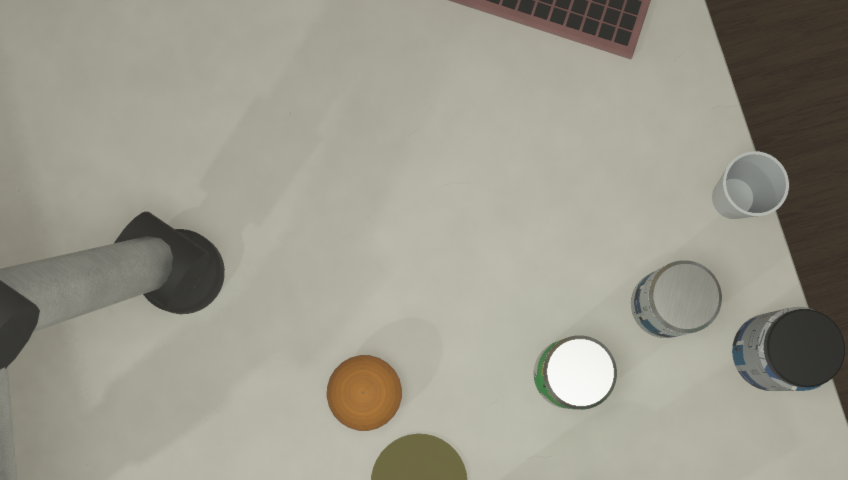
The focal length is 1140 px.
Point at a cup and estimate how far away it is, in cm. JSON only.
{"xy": [751, 186], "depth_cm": 126.4}
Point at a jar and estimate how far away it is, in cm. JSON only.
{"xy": [788, 350], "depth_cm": 112.6}
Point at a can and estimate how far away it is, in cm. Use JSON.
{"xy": [575, 373], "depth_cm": 113.6}
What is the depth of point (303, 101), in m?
1.286
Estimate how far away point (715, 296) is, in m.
1.146
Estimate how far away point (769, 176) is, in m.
1.217
